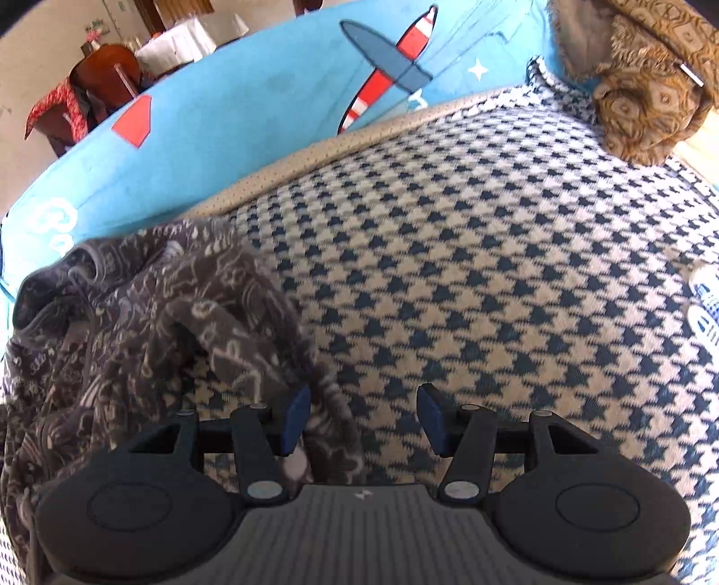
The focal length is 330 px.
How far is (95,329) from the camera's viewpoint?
0.909ft

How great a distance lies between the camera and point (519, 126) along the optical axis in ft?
0.974

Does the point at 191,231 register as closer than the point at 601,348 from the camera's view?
No

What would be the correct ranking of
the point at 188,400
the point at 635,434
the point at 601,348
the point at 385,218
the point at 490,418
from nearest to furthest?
the point at 490,418 → the point at 635,434 → the point at 601,348 → the point at 188,400 → the point at 385,218

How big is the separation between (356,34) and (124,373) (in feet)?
1.319

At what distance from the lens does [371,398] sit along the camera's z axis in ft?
0.611

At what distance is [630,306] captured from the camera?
165mm

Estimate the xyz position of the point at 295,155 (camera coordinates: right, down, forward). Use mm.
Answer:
(-74, -176, 342)

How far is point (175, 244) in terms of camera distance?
295 millimetres

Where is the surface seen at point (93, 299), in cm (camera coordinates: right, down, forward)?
(-29.2, -1.5, 27.8)

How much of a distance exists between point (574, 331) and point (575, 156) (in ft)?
0.643

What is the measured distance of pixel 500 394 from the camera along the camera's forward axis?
16.7 cm

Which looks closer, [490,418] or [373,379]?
[490,418]

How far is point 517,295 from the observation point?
0.194 meters

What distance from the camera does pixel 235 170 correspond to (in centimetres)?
33.8

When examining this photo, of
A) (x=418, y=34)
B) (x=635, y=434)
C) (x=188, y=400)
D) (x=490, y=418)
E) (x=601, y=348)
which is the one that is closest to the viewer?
(x=490, y=418)

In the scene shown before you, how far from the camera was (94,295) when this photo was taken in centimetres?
27.5

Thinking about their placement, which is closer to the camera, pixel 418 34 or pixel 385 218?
pixel 385 218

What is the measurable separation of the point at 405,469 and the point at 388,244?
156 millimetres

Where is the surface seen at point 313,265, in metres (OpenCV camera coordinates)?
(-0.037, -0.036, 0.253)

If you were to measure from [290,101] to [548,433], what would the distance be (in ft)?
1.241

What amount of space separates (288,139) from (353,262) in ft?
0.648

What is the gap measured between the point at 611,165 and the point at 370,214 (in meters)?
0.244
